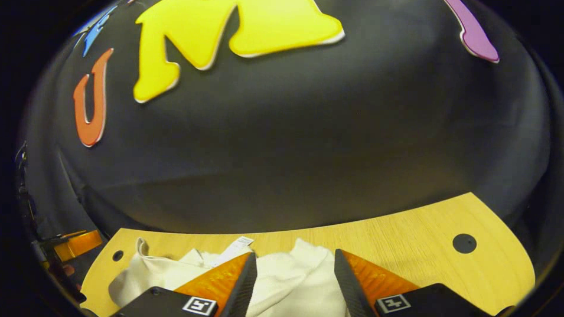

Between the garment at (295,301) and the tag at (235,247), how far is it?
0.187 meters.
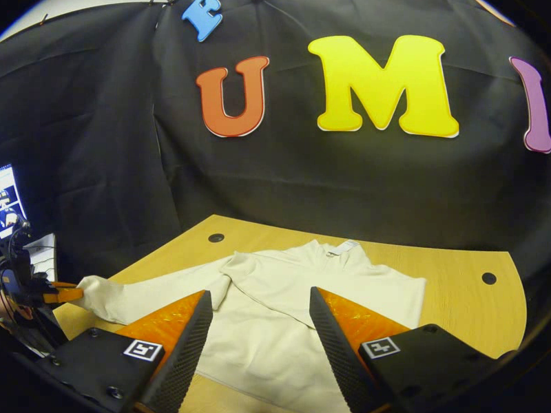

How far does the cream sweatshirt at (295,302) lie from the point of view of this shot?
0.442 meters.
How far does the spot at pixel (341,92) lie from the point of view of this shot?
0.504 meters.
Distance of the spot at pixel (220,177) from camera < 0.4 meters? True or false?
False.
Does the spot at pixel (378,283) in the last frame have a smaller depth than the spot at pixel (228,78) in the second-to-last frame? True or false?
False.
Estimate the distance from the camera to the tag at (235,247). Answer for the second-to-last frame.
0.346 meters.
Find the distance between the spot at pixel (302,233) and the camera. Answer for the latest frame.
0.759 meters.
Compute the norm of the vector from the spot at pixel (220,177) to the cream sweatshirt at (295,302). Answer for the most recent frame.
0.613 meters.
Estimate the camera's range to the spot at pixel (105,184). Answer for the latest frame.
0.776 meters.
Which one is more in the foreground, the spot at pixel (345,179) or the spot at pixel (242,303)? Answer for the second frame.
The spot at pixel (242,303).
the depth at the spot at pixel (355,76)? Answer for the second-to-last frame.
0.241 meters.
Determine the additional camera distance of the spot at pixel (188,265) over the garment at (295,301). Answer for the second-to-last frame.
0.102 meters.
